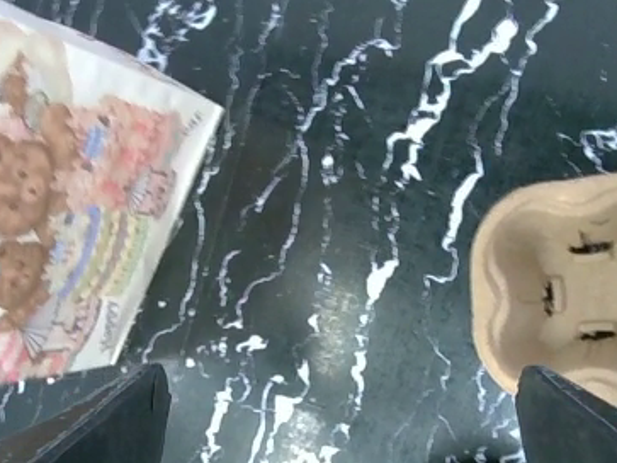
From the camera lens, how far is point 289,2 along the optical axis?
0.466 metres

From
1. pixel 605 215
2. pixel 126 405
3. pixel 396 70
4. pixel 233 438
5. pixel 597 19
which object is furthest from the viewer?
pixel 233 438

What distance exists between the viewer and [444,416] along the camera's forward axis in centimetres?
39.3

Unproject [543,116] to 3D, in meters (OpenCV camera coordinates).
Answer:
(0.136, -0.066, 0.384)

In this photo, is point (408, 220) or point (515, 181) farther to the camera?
point (408, 220)

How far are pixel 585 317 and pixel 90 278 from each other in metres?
0.307

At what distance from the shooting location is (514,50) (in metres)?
0.395

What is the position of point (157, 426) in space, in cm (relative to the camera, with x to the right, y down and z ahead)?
(-3.2, 4.1, 13.8)

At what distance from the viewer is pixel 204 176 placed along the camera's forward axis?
48.5 centimetres

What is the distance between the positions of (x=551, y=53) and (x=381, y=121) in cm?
10.8

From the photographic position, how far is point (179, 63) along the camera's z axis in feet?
1.649

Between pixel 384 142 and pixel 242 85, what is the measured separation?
4.56 inches

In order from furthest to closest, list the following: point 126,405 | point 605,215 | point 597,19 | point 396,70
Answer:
1. point 396,70
2. point 597,19
3. point 605,215
4. point 126,405

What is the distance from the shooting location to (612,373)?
288 millimetres

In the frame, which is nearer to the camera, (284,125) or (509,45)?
(509,45)

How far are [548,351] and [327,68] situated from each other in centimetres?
23.2

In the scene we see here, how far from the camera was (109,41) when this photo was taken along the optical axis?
53.4 cm

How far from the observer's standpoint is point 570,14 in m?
0.383

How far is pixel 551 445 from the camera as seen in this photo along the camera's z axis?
11.8 centimetres

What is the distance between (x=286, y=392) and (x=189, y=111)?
7.77 inches

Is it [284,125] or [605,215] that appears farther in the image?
[284,125]

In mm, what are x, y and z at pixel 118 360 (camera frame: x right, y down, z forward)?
(-143, 98, 506)

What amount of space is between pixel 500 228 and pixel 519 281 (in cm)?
2.8
